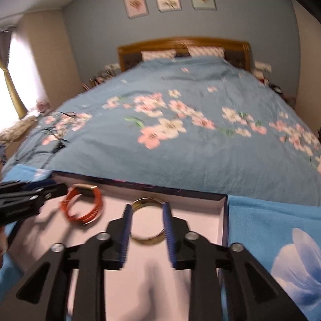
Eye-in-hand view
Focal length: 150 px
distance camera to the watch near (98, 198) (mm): 196
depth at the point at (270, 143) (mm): 410
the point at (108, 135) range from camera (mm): 448
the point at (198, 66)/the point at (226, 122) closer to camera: point at (226, 122)
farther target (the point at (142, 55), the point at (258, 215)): point at (142, 55)
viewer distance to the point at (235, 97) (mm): 756
